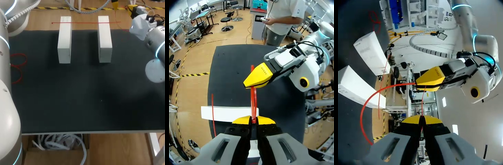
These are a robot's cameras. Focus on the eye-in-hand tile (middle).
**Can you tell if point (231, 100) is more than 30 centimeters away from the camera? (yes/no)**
Yes.

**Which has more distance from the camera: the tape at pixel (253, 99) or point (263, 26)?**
Farther: point (263, 26)

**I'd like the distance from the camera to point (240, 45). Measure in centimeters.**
About 52.2 centimeters.

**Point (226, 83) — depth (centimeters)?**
Looks like 42.9 centimeters.

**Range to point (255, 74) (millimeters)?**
Roughly 116 millimeters from the viewpoint.

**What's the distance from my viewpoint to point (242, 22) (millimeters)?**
Maybe 1753 millimeters.

